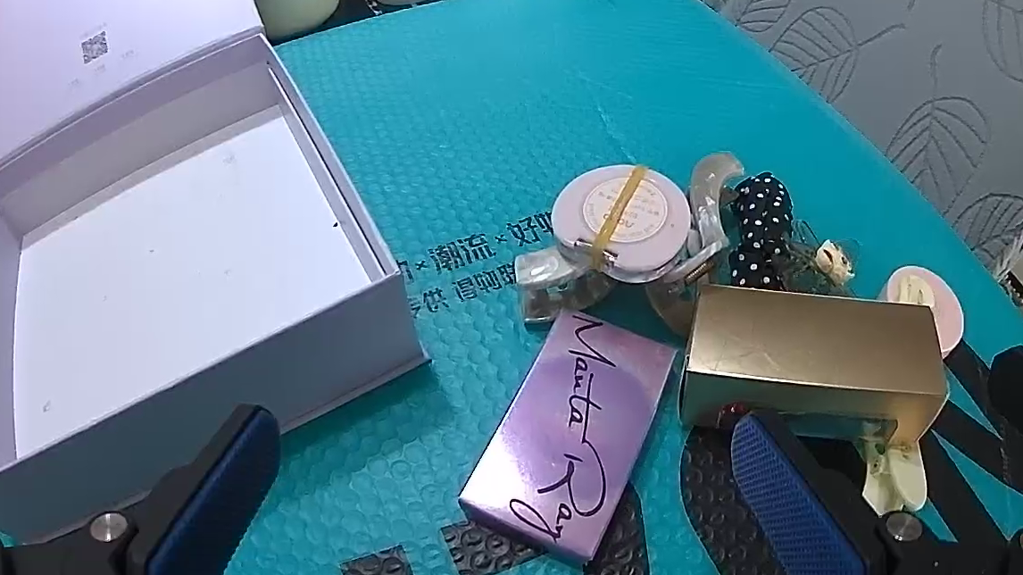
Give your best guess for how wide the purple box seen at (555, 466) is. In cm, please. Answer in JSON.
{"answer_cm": 4.9}

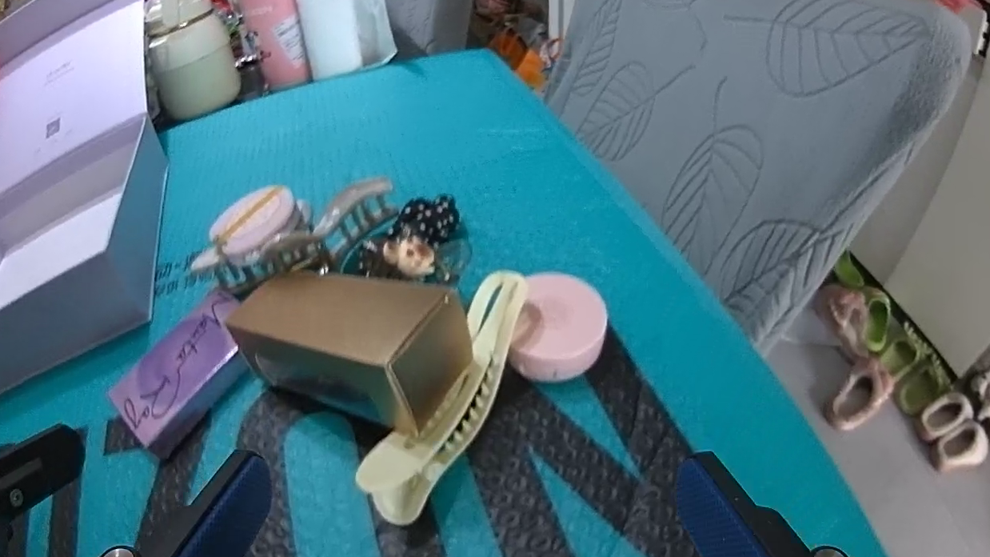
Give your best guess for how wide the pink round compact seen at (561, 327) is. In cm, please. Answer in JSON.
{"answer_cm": 3.7}

